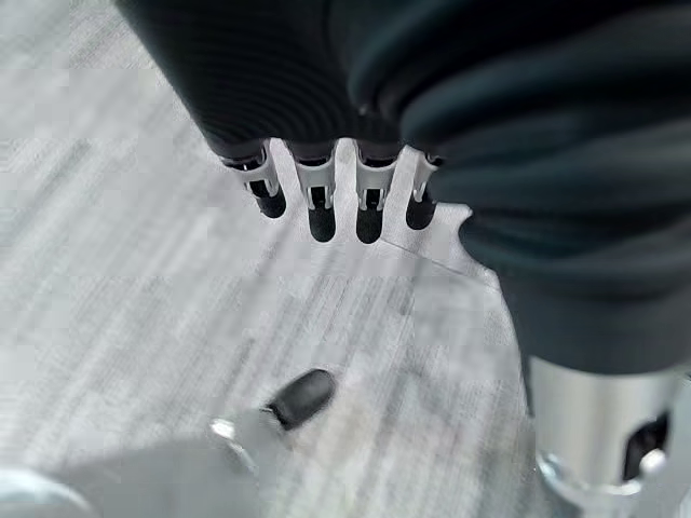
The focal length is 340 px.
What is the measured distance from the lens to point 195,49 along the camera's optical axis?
0.182 ft

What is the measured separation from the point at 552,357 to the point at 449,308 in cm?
54.0

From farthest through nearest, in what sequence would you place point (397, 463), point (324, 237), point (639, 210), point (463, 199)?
1. point (397, 463)
2. point (324, 237)
3. point (463, 199)
4. point (639, 210)

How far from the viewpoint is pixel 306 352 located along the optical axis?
0.55 meters

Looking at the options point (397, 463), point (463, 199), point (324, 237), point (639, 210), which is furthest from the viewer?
point (397, 463)

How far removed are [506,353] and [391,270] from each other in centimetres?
24.5

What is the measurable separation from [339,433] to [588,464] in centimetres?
48.9

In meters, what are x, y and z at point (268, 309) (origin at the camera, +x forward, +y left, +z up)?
(0.559, 0.140, -0.050)

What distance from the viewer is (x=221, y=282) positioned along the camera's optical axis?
565 millimetres

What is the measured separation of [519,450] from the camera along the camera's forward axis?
0.54 meters

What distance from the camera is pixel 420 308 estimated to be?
584 millimetres

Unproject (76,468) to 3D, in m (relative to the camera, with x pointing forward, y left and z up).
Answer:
(0.181, 0.149, -0.102)

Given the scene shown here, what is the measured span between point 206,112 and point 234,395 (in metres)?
0.52

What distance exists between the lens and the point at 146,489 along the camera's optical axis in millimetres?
207

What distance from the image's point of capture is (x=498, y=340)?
588 mm

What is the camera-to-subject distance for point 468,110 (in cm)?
4.7

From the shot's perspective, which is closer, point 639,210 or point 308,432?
point 639,210

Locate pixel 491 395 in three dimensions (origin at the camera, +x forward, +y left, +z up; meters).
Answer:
(0.560, -0.230, -0.193)

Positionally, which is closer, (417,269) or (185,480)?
(185,480)

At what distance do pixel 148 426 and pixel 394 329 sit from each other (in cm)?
40.6

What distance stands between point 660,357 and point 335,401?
517mm

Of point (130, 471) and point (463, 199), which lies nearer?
point (463, 199)

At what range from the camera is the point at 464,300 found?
1.966ft
